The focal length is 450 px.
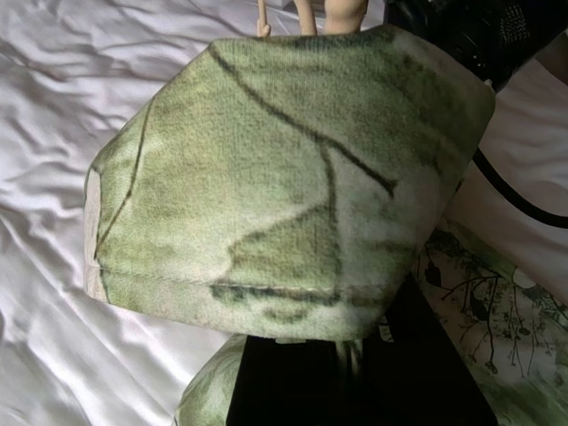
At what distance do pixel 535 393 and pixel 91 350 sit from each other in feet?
1.115

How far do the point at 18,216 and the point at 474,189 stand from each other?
16.32 inches

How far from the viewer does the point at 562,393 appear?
0.342 m

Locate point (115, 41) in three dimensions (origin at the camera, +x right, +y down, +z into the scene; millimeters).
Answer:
(-183, -186, 491)

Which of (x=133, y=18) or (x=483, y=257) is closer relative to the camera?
(x=483, y=257)

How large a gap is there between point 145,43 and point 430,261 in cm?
37.2

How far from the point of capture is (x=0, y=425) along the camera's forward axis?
312mm

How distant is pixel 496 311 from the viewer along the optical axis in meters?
0.371

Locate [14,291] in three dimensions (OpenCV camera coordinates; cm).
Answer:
(-21.3, 6.2, 35.0)

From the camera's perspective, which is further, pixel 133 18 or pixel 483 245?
pixel 133 18

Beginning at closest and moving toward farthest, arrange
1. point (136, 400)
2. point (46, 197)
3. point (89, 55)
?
point (136, 400), point (46, 197), point (89, 55)

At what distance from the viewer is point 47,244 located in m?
0.369

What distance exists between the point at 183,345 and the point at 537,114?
0.431 meters

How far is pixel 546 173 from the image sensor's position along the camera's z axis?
45.0 centimetres

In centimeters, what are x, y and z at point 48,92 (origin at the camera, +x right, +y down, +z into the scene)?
(-23.2, -11.9, 44.5)

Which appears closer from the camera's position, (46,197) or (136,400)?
(136,400)

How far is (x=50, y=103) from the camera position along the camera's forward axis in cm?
43.8

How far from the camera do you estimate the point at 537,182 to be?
44.4 centimetres

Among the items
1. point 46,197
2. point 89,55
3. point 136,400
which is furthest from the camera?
point 89,55

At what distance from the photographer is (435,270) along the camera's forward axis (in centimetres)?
38.6

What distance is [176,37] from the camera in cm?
49.8

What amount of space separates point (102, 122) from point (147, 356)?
0.753 ft
